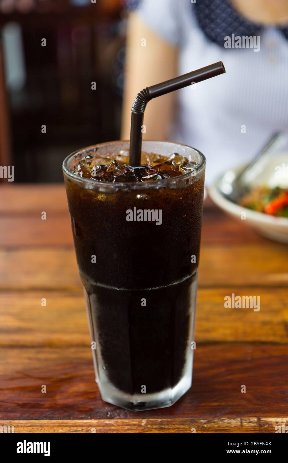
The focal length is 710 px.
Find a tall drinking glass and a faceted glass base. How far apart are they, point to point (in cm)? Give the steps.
Tall drinking glass: pixel (138, 274), depth ≈ 42.7 cm
Faceted glass base: pixel (147, 398), depth ≈ 46.2 cm
Offset across the image ≈ 8.2 cm
Depth offset = 46.2 - 42.7 = 3.5 cm
Total distance = √(offset across the image² + depth offset²) = √(8.2² + 3.5²) = 8.9 cm
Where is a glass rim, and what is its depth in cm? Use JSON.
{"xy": [132, 184], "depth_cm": 40.4}
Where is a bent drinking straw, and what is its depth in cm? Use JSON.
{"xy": [158, 92], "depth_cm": 42.0}
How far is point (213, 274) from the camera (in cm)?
59.2
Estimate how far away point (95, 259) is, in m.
0.435
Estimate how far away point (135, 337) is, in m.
0.446
